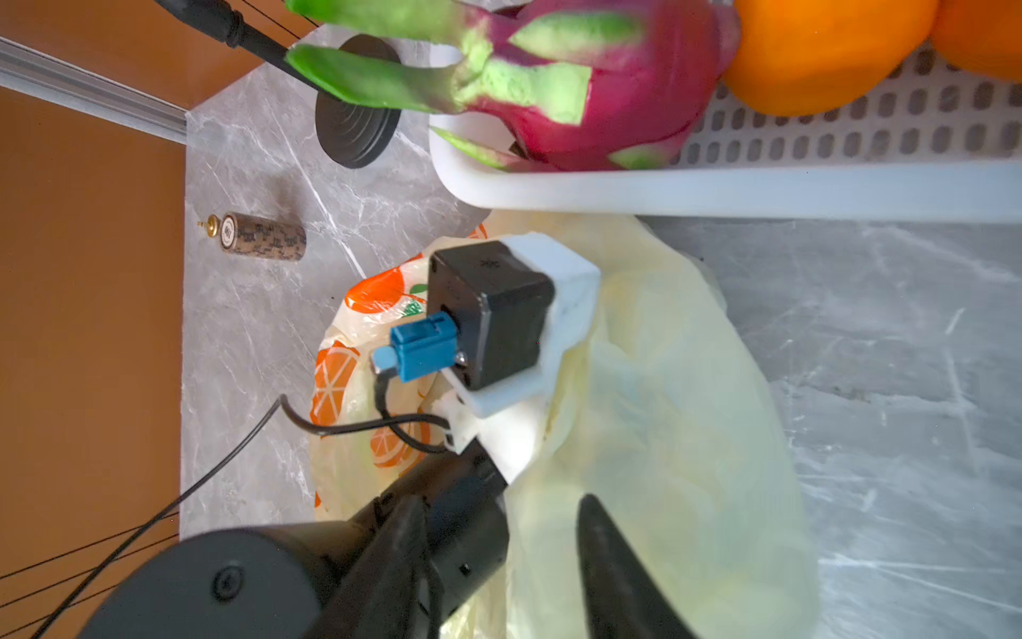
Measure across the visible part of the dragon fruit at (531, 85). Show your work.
True size ≈ 15.5 cm
Opposite edges: (318, 85), (714, 85)
Size in the image = 714 - 318 = 396 px
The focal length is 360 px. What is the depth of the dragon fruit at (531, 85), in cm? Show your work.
Depth = focal length * true size / size in the image = 360 * 15.5 / 396 = 14.1 cm
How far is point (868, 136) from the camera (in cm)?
16.8
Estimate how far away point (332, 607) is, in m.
0.061
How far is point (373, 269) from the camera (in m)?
0.346
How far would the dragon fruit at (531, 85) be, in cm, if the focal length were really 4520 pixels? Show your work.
Depth = focal length * true size / size in the image = 4520 * 15.5 / 396 = 176.9 cm
